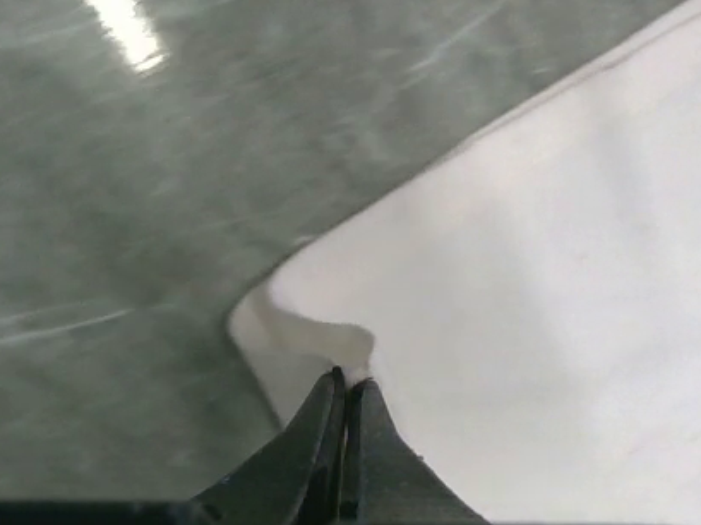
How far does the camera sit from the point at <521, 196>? 22.3 cm
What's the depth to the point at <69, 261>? 17.1 cm
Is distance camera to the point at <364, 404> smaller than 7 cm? No
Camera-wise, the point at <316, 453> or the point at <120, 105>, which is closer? The point at <316, 453>
